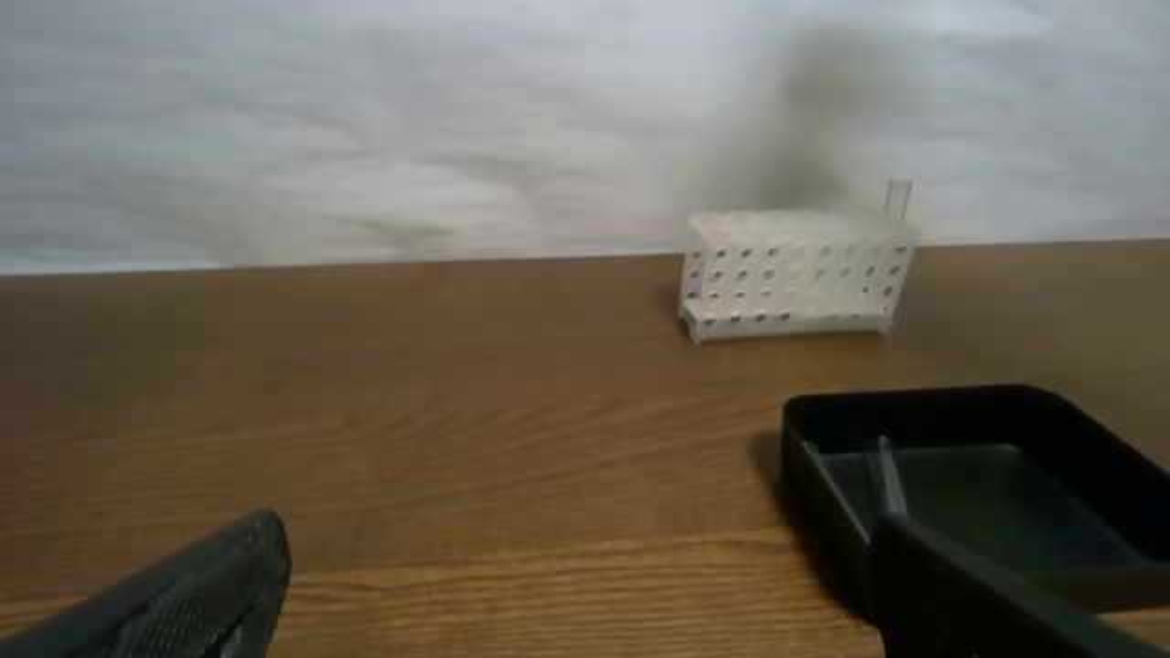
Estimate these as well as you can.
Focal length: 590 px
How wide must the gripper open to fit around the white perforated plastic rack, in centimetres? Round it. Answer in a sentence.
To grasp the white perforated plastic rack, the gripper must open about 10 centimeters.
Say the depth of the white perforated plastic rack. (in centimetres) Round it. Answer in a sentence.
From where the picture was taken, the white perforated plastic rack is about 47 centimeters away.
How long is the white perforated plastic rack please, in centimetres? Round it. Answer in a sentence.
End to end, the white perforated plastic rack spans about 19 centimeters.
